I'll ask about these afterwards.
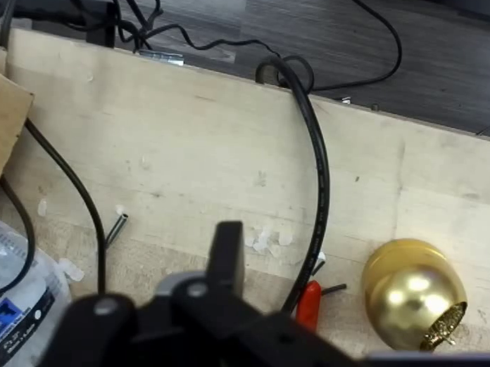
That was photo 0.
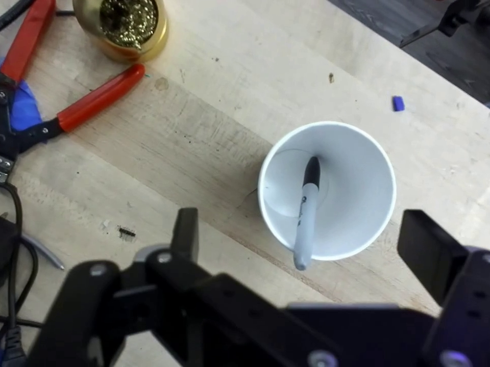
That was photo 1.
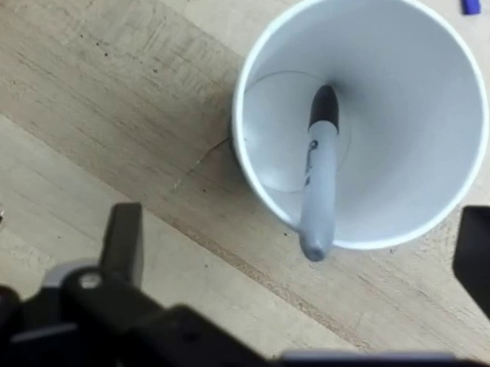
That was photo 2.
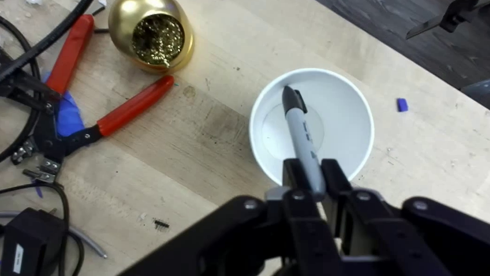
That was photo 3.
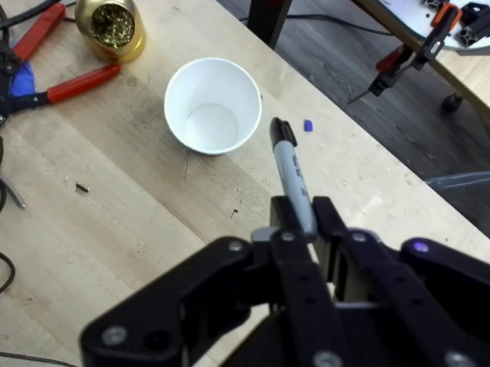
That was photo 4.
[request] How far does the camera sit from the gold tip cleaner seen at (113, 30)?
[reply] Roughly 39.2 centimetres.
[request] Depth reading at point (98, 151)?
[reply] It's about 42.9 centimetres away.
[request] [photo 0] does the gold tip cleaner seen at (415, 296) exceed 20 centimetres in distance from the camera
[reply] yes
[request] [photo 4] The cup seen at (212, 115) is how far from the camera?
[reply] I'd say 44.5 centimetres.
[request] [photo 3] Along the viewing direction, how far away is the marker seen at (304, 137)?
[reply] Approximately 17.8 centimetres.
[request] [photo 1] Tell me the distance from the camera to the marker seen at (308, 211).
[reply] It's roughly 25.6 centimetres from the lens.
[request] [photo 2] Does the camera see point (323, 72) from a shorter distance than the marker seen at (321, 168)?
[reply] no
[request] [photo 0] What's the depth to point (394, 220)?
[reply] The depth is 37.1 centimetres.
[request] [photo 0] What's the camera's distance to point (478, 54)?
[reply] Estimated at 119.1 centimetres.
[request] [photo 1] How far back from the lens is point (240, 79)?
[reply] 33.9 centimetres, roughly.
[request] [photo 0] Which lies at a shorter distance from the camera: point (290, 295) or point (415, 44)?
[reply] Point (290, 295) sits closer.
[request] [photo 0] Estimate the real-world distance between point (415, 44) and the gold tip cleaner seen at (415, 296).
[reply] Somewhere around 102.7 centimetres.
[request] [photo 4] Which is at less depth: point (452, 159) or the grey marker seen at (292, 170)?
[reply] It looks like the grey marker seen at (292, 170) is nearer.
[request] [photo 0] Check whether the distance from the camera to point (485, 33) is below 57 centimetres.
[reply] no
